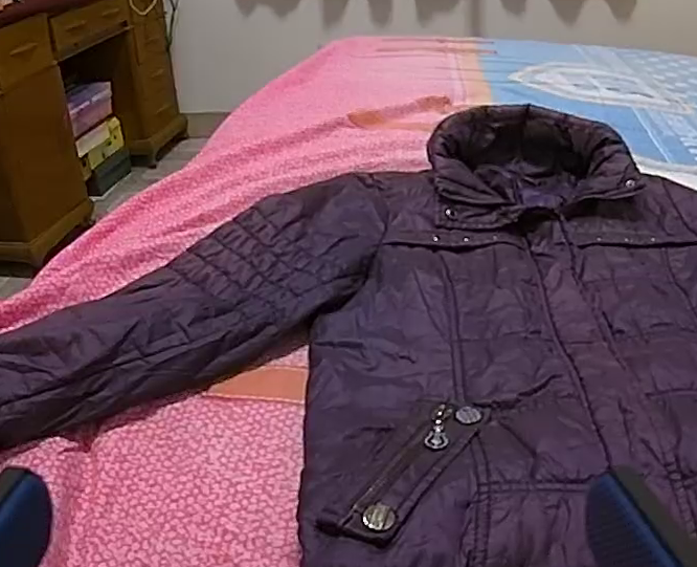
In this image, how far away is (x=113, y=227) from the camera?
67.8 cm

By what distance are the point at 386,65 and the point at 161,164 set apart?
1391 millimetres

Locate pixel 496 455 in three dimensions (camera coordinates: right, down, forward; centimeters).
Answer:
(8.4, 9.6, 34.6)

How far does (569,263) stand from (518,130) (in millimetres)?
234

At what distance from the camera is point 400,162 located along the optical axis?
2.470 feet

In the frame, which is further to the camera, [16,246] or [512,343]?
[16,246]

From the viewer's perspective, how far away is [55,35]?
164.9 centimetres

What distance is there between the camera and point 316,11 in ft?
7.34

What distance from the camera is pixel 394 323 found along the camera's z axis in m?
0.47

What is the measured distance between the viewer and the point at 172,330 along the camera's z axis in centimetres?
44.0

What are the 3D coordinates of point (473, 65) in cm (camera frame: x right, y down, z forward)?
(25.2, -43.3, 121.8)

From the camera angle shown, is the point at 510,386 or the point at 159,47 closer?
the point at 510,386

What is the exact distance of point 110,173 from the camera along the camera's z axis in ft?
6.95

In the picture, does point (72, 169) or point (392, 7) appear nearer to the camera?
point (72, 169)

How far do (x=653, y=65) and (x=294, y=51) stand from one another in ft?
4.73

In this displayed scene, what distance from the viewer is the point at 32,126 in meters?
1.58

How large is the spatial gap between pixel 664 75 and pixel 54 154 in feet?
5.24
